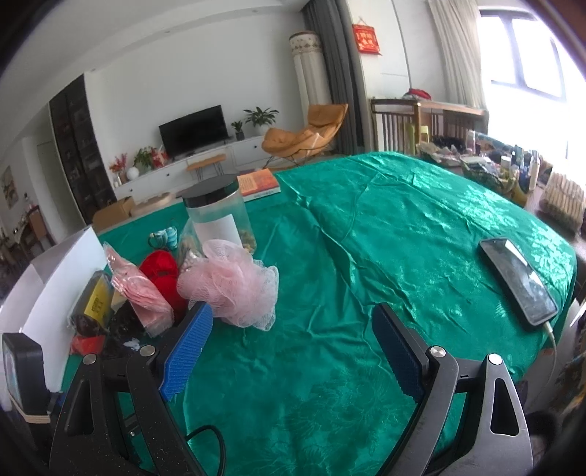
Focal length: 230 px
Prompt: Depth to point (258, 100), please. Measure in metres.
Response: 2.494 metres.

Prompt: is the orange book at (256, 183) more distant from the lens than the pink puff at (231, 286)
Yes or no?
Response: Yes.

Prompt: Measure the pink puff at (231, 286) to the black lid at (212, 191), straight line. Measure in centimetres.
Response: 13.5 centimetres.

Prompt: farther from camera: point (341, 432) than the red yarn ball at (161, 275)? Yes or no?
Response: No.

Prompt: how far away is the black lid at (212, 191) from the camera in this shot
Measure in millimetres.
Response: 271 millimetres.

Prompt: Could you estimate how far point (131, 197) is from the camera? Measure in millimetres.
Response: 2427 millimetres.

